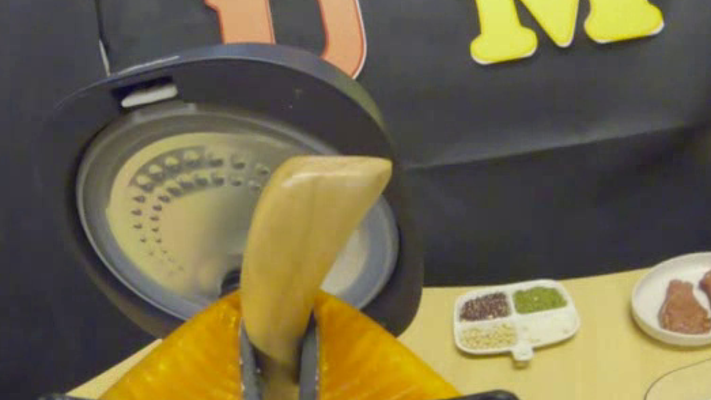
Q1. Quick one: pixel (254, 359) or pixel (56, 102), which is farther out from the camera? Tell me briefly.
A1. Farther: pixel (56, 102)

Q2. Along the viewing direction, how far away is pixel (283, 259)? Give it in mm. Roughly is fine. Tell me briefly.
A2. Around 110 millimetres.

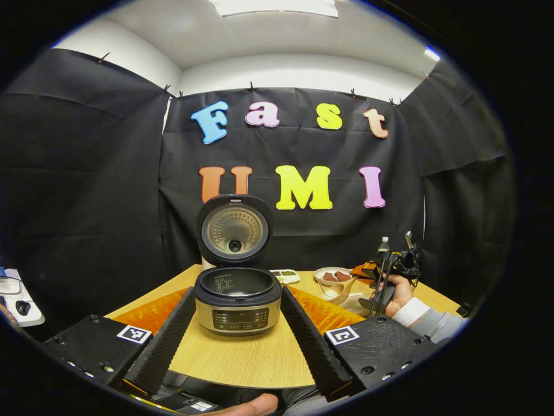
Q3. Quick one: pixel (119, 257) or pixel (363, 204), which is farther out from the camera? Tell me briefly.
A3. Farther: pixel (363, 204)

Q4. Along the viewing direction, how far away is pixel (370, 128)? Give it in mm. Roughly is fine. Tell me briefly.
A4. Around 1167 millimetres.

